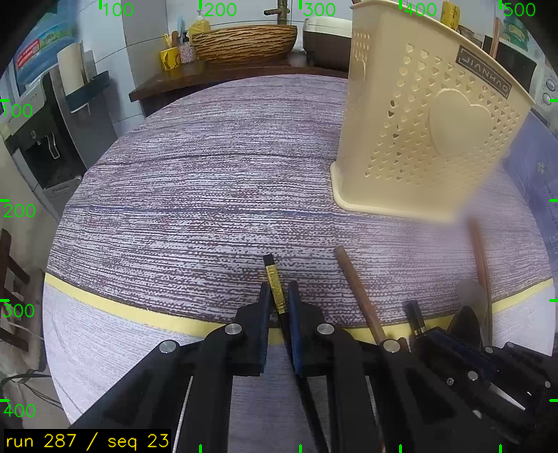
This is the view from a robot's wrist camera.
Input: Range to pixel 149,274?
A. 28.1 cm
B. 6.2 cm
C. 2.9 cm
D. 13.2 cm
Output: D
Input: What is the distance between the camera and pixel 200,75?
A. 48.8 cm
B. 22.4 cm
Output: A
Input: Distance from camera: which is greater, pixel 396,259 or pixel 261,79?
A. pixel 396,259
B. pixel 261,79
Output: B
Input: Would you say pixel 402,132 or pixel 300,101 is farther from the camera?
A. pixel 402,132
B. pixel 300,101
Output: B
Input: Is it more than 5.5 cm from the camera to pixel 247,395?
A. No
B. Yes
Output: B
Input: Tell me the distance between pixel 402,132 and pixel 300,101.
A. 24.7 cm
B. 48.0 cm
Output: A
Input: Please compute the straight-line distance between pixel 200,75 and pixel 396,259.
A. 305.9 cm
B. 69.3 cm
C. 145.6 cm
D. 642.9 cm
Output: B
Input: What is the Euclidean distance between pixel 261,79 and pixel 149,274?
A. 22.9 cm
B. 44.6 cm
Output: B
